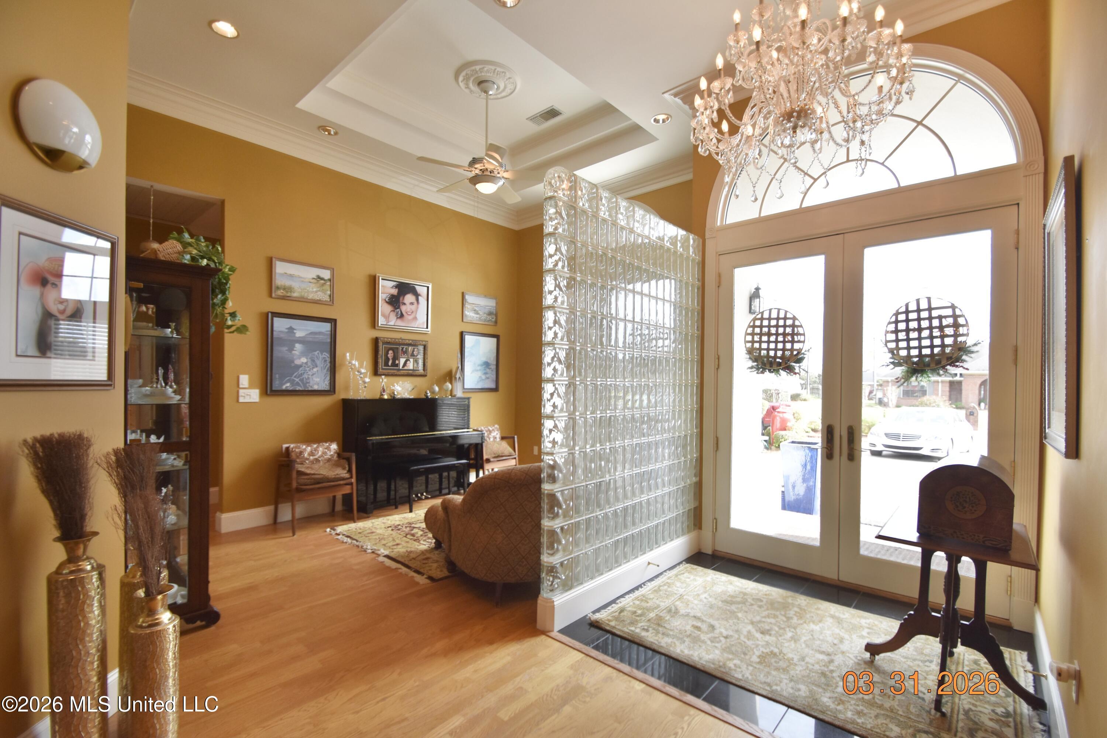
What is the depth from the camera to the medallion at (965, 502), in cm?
200.9
